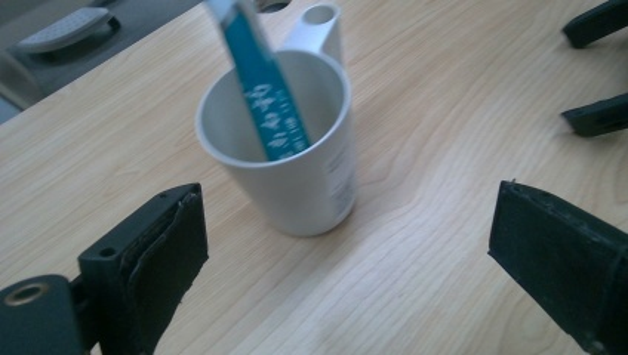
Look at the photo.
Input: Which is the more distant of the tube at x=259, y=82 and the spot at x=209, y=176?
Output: The spot at x=209, y=176 is more distant.
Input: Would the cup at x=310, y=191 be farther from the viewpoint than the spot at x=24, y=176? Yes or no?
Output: no
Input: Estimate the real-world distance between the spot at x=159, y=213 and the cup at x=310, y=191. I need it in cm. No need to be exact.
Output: Approximately 10 cm.
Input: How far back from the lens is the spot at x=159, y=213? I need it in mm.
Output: It's 72 mm away.
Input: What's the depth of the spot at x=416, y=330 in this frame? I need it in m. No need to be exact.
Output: Around 0.18 m.
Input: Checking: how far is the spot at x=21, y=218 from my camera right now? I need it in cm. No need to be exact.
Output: About 27 cm from the camera.
